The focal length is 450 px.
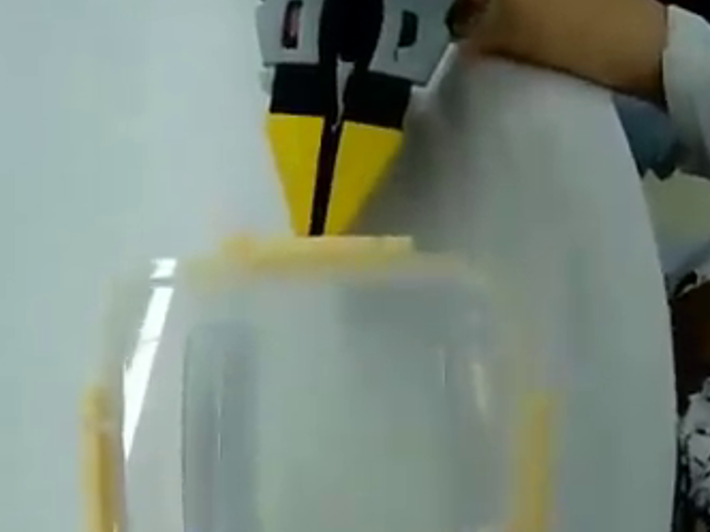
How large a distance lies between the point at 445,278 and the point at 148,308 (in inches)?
5.72

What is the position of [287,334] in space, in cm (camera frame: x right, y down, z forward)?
(-3.1, 3.1, 20.3)

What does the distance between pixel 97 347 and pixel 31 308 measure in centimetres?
5.1

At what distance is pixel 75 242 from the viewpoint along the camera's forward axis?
8.31 inches

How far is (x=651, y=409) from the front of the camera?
207 millimetres

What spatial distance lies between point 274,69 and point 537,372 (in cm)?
17.9

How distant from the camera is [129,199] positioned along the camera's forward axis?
0.221 metres

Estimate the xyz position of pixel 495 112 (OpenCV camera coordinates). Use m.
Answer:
(0.086, -0.096, 0.257)

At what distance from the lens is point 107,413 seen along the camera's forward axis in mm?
184

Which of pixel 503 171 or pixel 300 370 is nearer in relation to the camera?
pixel 300 370

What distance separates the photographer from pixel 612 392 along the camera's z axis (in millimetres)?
208

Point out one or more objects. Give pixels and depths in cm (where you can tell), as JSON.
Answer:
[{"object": "clear storage box", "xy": [330, 462]}, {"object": "lid", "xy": [319, 392], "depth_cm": 19.6}]

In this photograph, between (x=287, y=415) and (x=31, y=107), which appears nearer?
(x=287, y=415)

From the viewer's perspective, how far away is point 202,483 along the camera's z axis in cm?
17.8

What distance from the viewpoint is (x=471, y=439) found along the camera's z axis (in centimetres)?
19.5

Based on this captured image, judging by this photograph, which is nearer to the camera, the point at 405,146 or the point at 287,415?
the point at 287,415

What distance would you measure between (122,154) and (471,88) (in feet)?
0.687

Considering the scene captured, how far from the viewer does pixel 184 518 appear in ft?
0.563
